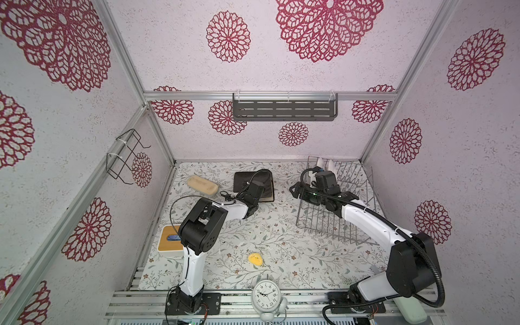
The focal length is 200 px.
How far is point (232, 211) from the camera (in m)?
0.648
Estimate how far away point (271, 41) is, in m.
0.785
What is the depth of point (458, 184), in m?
0.695
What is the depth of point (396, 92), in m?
0.938
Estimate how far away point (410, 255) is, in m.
0.434
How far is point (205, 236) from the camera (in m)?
0.531
